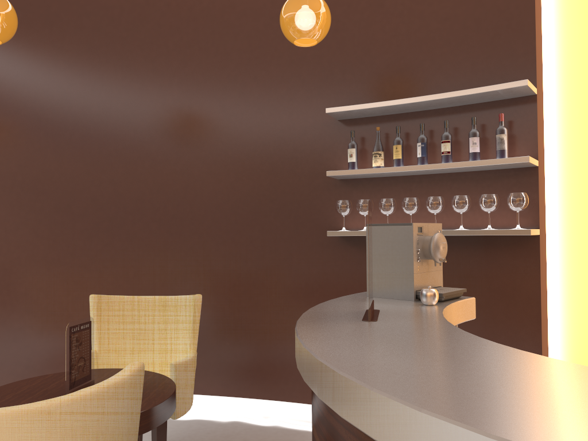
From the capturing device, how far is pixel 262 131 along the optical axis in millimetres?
4022

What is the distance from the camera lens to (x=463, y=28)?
340 cm

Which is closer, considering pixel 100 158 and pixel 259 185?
pixel 259 185

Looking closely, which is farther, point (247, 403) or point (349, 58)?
point (247, 403)

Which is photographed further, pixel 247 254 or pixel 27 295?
pixel 27 295

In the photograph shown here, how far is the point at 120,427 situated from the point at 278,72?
3.12 meters

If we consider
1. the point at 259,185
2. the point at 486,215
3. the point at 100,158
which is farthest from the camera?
the point at 100,158

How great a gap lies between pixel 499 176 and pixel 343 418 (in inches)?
102

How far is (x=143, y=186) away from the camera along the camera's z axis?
4228mm

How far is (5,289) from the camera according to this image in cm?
430

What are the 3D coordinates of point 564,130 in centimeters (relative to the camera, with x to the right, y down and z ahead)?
(200, -67, 376)

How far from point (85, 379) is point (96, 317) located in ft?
3.07

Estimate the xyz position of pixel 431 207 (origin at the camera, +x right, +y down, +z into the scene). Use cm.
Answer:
(90, -8, 332)

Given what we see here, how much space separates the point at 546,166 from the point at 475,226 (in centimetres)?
98

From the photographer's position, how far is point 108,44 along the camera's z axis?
14.1 ft

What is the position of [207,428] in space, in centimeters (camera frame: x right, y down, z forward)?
(-62, 149, 366)

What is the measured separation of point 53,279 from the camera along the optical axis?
4290 mm

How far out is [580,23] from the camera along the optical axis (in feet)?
12.1

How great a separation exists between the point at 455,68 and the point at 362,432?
290 centimetres

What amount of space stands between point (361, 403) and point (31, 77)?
438 centimetres

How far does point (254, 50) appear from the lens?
4054mm

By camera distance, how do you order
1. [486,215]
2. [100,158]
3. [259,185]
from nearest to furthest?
[486,215]
[259,185]
[100,158]

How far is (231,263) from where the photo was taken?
160 inches
